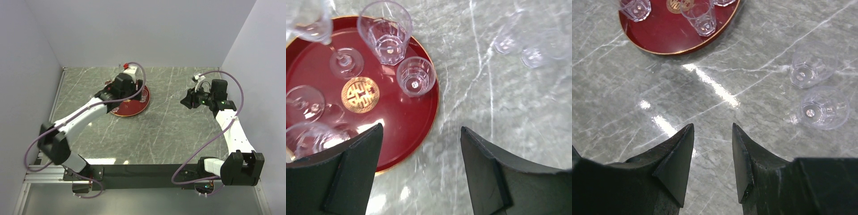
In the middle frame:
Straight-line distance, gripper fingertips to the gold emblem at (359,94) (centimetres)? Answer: 23.2
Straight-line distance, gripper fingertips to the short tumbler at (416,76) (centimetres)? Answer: 22.1
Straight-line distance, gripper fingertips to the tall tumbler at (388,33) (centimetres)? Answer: 27.4
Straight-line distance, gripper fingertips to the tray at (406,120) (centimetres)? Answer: 19.8
